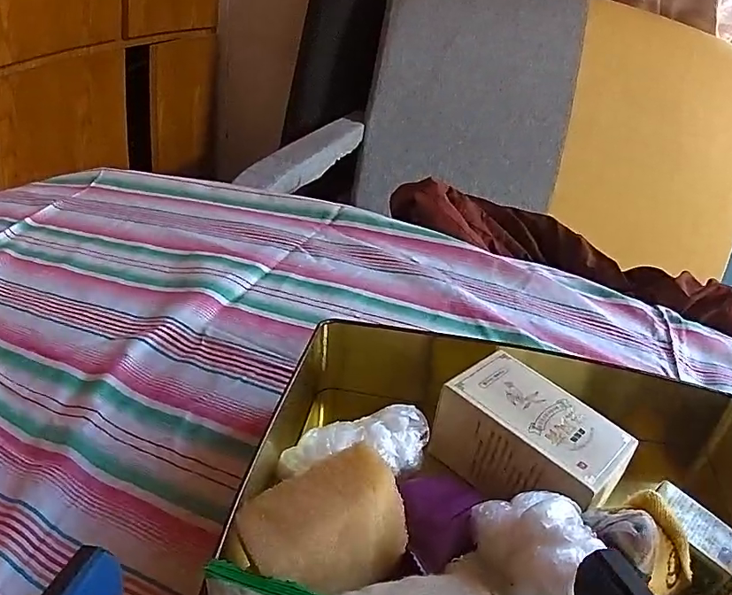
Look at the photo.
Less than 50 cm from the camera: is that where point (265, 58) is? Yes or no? No
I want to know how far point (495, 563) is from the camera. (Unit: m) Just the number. 0.187
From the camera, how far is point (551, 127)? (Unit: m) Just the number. 0.924
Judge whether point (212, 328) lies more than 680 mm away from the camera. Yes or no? No
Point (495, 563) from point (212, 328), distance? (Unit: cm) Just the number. 25.9
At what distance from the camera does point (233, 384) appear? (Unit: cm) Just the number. 32.7
